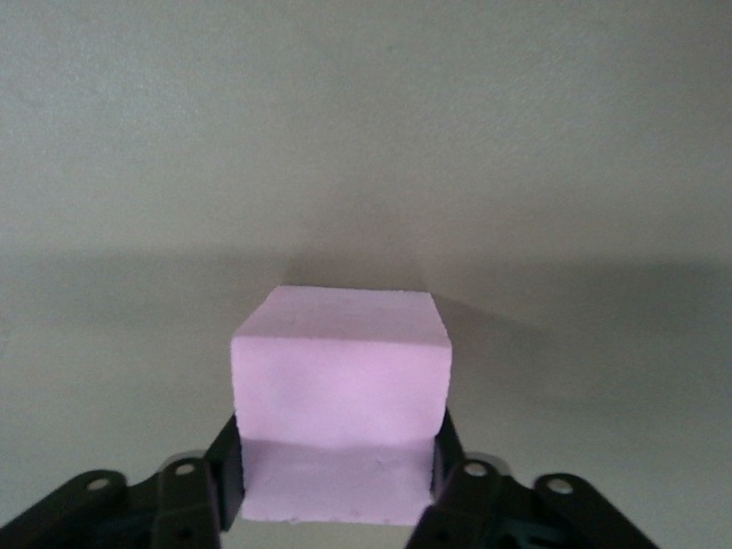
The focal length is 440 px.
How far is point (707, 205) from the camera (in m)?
0.166
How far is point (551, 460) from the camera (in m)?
0.191
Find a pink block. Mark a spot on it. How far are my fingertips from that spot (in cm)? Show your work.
Where the fingertips would meet: at (341, 447), depth ~ 16.4 cm
Pink block: at (341, 371), depth ~ 12.8 cm
Ahead = object depth - fingertip depth = 12.8 - 16.4 = -3.6 cm
Right of the fingertips ~ 0.2 cm
Down from the fingertips ~ -3.6 cm
Straight-line distance = sqrt(ahead**2 + right**2 + down**2) = sqrt((-3.6)**2 + 0.2**2 + (-3.6)**2) = 5.1 cm
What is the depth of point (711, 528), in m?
0.195
